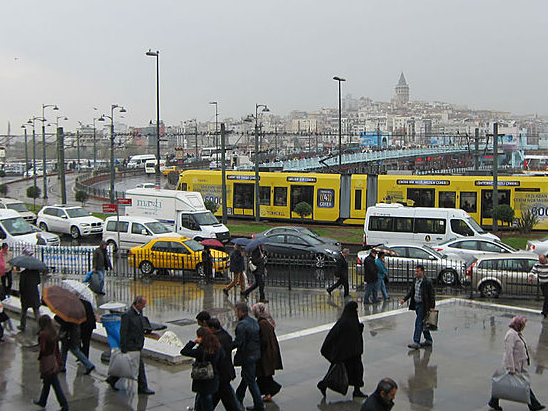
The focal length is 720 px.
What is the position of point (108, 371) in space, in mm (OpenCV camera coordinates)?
(-2447, 2458, 10624)

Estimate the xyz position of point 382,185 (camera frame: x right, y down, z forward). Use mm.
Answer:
(5202, -951, 34375)

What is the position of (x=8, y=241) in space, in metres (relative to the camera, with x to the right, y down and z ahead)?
(-9.38, 1.28, 25.42)

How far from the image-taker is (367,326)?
49.6ft

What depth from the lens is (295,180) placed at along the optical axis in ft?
119

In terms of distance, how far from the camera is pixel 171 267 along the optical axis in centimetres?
2203

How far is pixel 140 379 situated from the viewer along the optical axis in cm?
1040

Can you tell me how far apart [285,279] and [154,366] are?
10.3m

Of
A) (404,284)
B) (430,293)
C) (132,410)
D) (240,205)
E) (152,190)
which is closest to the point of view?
(132,410)

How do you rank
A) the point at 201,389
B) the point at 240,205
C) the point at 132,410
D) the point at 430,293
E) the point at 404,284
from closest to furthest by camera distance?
1. the point at 201,389
2. the point at 132,410
3. the point at 430,293
4. the point at 404,284
5. the point at 240,205

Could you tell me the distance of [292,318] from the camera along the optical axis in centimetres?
1605

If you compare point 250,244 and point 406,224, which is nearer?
point 250,244

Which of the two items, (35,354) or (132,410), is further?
(35,354)

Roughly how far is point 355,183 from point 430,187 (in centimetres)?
378

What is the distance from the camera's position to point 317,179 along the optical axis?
117 ft

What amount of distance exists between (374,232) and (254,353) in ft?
59.9

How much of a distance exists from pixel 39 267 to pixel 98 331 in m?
1.76

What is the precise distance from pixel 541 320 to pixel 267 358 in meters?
8.54

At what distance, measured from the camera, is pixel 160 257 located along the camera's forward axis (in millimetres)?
22096

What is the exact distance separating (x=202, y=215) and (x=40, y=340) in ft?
65.8

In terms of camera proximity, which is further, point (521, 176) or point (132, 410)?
point (521, 176)

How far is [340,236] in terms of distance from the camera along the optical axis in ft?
106

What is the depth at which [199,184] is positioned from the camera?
3885 centimetres
